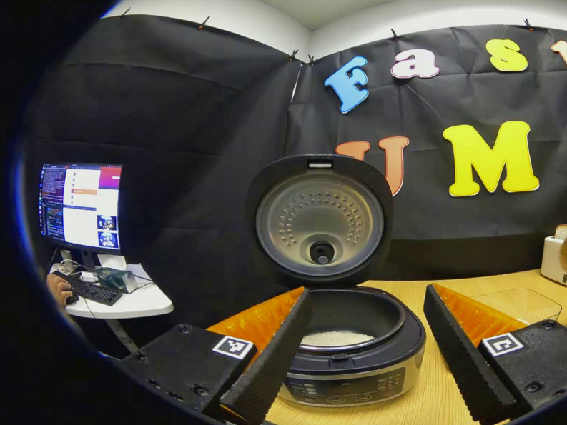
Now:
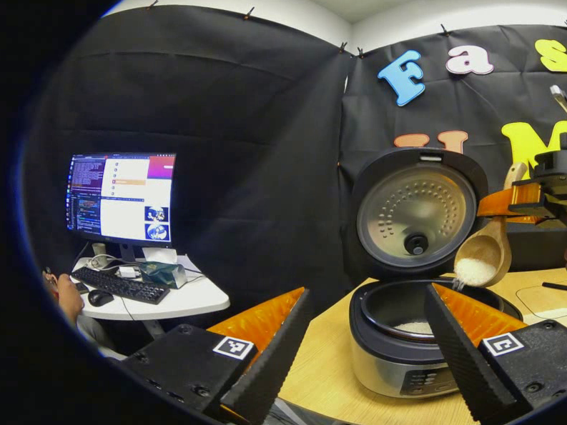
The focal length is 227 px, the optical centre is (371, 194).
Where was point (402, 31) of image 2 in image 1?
[356, 36]
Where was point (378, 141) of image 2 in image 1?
[321, 149]
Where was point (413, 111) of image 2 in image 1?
[356, 118]
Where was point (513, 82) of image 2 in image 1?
[458, 84]
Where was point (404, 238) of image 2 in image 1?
[308, 247]
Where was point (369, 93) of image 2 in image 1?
[315, 101]
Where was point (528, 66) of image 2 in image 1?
[476, 67]
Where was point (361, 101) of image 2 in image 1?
[306, 109]
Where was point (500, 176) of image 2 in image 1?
[441, 180]
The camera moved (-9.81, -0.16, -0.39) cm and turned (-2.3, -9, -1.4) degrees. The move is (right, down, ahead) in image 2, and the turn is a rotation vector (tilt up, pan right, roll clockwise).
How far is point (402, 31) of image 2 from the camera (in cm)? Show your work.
In image 1: (356, 36)
Lens distortion: too large to triangulate
Depth ~ 123.2 cm
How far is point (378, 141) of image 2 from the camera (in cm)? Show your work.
In image 1: (321, 149)
Lens distortion: too large to triangulate
Depth ~ 99.0 cm
